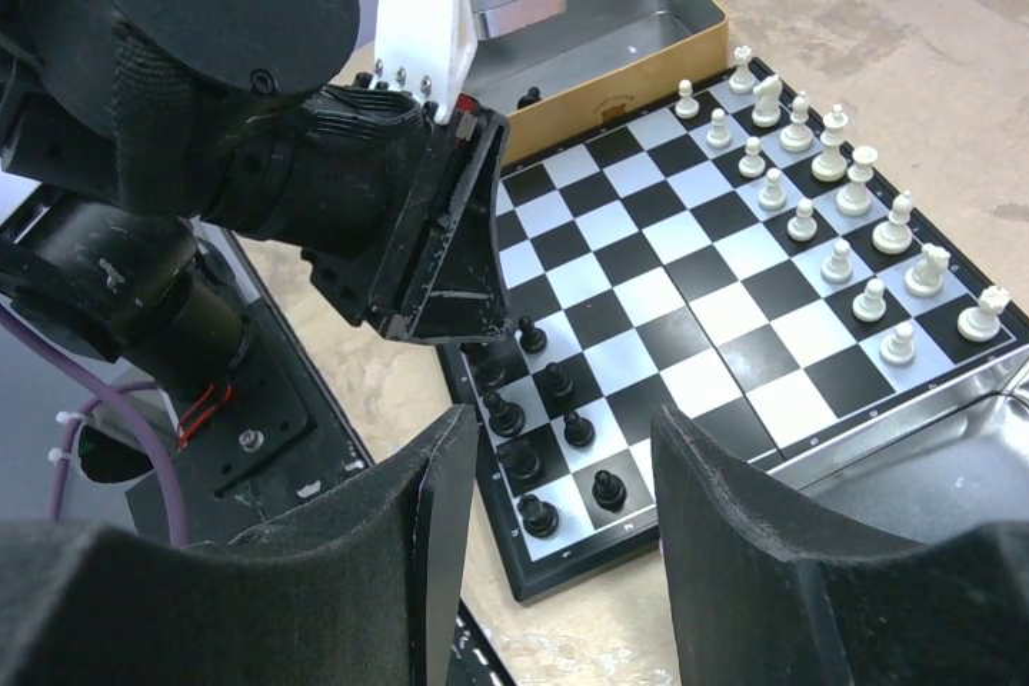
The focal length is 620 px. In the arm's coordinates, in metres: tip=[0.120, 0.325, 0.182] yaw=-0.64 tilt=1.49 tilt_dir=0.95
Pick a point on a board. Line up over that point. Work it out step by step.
Board: at (685, 307)
Where the gripper would land: (645, 579)
Error right in the image ~ 0.034 m
Error up in the image ~ 0.142 m
Image right, in the arm's axes = (cos(yaw), sin(yaw)) = (cos(-0.64), sin(-0.64)) = (0.802, -0.597)
Image up, in the arm's axes = (-sin(yaw), cos(yaw)) = (0.597, 0.802)
Move = error right * image right + error up * image up = 0.034 * (0.802, -0.597) + 0.142 * (0.597, 0.802) = (0.112, 0.094) m
Goal = tip + move = (0.120, 0.325) + (0.112, 0.094) = (0.232, 0.419) m
Distance to move = sqrt(0.112**2 + 0.094**2) = 0.146 m
Already lined up (within 0.02 m)? 0.146 >= 0.02, so no
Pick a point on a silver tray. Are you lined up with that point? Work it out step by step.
Silver tray: at (1018, 446)
Where the gripper would land: (645, 579)
Error right in the image ~ 0.175 m
Error up in the image ~ 0.051 m
Image right, in the arm's axes = (cos(yaw), sin(yaw)) = (cos(-0.64), sin(-0.64)) = (0.802, -0.597)
Image up, in the arm's axes = (-sin(yaw), cos(yaw)) = (0.597, 0.802)
Move = error right * image right + error up * image up = 0.175 * (0.802, -0.597) + 0.051 * (0.597, 0.802) = (0.171, -0.064) m
Goal = tip + move = (0.120, 0.325) + (0.171, -0.064) = (0.291, 0.261) m
Distance to move = sqrt(0.171**2 + (-0.064)**2) = 0.183 m
Lined up (within 0.02 m)? 0.183 >= 0.02, so no
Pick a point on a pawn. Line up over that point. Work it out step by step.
Pawn: at (871, 300)
Where the gripper would land: (645, 579)
Error right in the image ~ 0.126 m
Error up in the image ~ 0.125 m
Image right, in the arm's axes = (cos(yaw), sin(yaw)) = (cos(-0.64), sin(-0.64)) = (0.802, -0.597)
Image up, in the arm's axes = (-sin(yaw), cos(yaw)) = (0.597, 0.802)
Move = error right * image right + error up * image up = 0.126 * (0.802, -0.597) + 0.125 * (0.597, 0.802) = (0.176, 0.025) m
Goal = tip + move = (0.120, 0.325) + (0.176, 0.025) = (0.296, 0.350) m
Distance to move = sqrt(0.176**2 + 0.025**2) = 0.178 m
Already lined up (within 0.02 m)? 0.178 >= 0.02, so no
